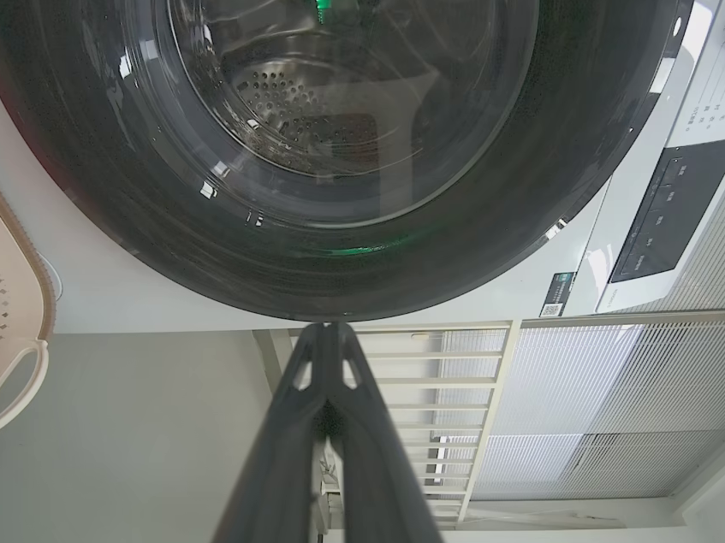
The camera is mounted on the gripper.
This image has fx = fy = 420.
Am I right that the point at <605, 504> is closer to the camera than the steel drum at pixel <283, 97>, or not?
no

